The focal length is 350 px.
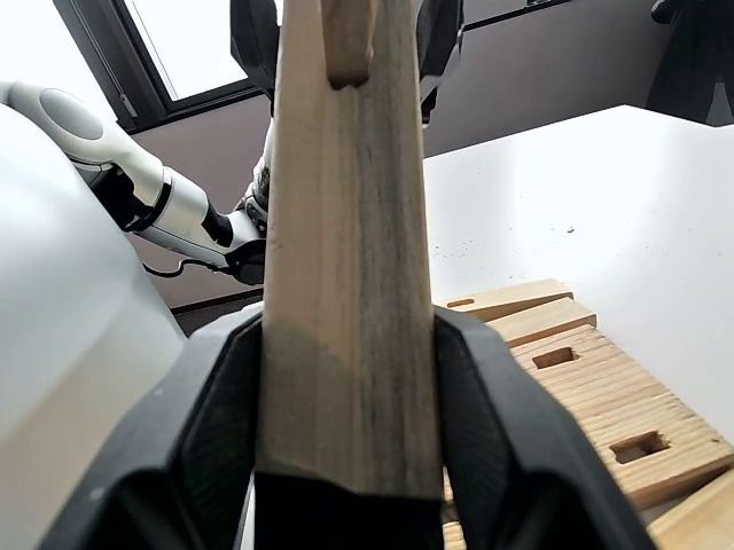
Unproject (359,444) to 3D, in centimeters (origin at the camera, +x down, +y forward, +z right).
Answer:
(3.2, 7.4, 0.0)

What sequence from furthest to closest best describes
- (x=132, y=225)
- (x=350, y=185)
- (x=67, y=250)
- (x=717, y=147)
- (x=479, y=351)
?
(x=717, y=147)
(x=132, y=225)
(x=67, y=250)
(x=350, y=185)
(x=479, y=351)

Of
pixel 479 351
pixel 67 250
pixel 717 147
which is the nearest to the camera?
pixel 479 351

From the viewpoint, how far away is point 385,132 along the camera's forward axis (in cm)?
9.4

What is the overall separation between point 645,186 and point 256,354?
631mm

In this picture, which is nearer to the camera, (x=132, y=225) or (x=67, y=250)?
(x=67, y=250)

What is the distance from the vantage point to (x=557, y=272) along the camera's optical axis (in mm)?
414

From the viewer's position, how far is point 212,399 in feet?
0.202

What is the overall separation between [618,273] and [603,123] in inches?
21.24

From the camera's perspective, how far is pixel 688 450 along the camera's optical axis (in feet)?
0.676

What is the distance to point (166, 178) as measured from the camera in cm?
34.1

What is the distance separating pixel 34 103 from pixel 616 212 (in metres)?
0.636

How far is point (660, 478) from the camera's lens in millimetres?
200

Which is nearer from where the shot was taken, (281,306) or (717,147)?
(281,306)

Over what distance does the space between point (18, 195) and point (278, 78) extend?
8.29 inches

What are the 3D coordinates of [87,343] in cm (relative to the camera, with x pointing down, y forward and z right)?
(3.1, 22.6, -17.7)

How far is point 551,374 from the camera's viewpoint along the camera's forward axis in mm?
281

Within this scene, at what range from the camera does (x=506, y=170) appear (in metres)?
0.680

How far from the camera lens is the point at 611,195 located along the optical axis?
50.9 cm

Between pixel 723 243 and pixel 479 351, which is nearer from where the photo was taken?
pixel 479 351

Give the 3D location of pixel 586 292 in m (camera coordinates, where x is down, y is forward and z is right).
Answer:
(-0.002, 0.375, 0.243)

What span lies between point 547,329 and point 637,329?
0.266 feet

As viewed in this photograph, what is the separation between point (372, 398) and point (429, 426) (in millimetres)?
14
